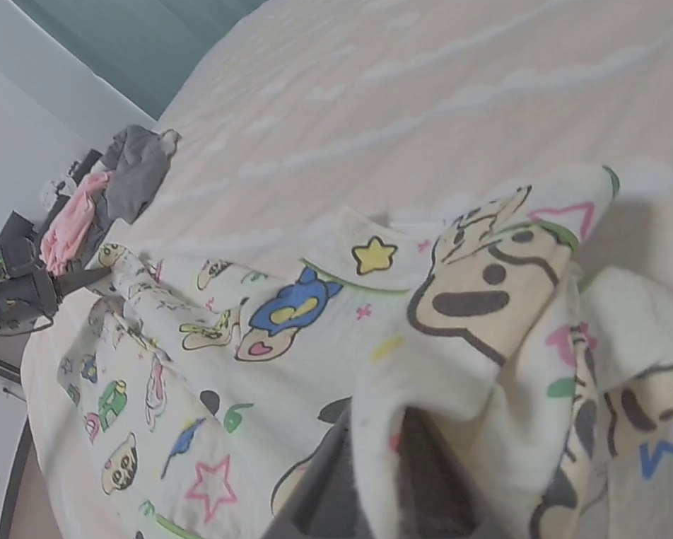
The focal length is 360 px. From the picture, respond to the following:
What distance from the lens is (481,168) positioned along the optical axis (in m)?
0.160

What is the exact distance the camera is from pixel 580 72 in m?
0.139

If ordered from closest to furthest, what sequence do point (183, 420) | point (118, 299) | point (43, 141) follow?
point (183, 420), point (118, 299), point (43, 141)

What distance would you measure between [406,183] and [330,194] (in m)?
0.062

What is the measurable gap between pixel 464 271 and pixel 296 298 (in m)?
0.098

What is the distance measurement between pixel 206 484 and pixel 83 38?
2.789 meters

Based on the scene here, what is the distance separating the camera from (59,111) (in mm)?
1989

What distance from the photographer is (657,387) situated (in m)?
0.073

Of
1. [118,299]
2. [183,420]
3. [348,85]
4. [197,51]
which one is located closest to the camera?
[183,420]

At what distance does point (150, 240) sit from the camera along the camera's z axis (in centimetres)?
47.6

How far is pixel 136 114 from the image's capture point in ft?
7.707

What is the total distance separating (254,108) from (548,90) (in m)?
0.379

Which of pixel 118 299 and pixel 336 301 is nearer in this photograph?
pixel 336 301

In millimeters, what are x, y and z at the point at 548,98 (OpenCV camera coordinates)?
(103, -81, 147)

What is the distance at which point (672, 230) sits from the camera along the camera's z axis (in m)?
0.093

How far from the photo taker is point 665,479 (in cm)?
7.1

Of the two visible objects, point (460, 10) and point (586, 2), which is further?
point (460, 10)

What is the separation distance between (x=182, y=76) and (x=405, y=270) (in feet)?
7.852

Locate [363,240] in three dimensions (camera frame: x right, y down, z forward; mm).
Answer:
(12, -14, 172)

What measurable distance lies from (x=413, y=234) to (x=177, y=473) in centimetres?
15.4

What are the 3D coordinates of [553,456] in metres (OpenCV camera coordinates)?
(0.048, 0.045, 0.073)

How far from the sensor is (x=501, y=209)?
110mm

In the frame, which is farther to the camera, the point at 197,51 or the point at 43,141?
the point at 43,141
